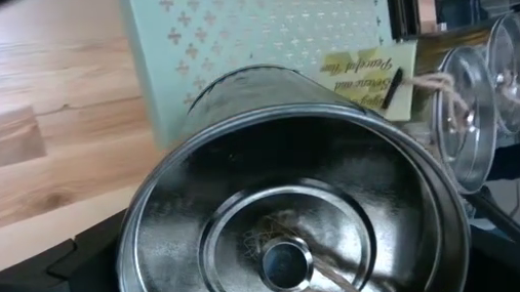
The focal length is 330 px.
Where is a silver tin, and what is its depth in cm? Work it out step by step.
Position in the image: (297, 180)
Opposite edges: (132, 201), (458, 201)
Size in pixels = 458 − 132 = 326 px
Physical size ≈ 7.0 cm
Distance from the camera = focal length × physical size ÷ size in pixels = 330 × 7.0 ÷ 326 = 7.1 cm
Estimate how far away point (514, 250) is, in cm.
6.9
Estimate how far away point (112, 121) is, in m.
0.302
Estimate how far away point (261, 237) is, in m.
0.080
